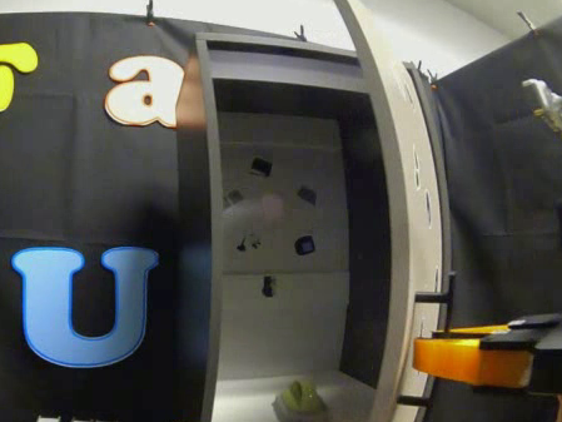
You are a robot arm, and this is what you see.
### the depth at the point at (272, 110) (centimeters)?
85.6 centimeters

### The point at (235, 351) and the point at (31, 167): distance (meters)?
0.648 meters

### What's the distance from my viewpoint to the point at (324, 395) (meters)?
0.682 meters

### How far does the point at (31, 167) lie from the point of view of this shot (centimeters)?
76.7 centimeters

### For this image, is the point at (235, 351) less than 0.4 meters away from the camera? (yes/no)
no

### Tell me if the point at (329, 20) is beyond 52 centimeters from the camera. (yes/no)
yes

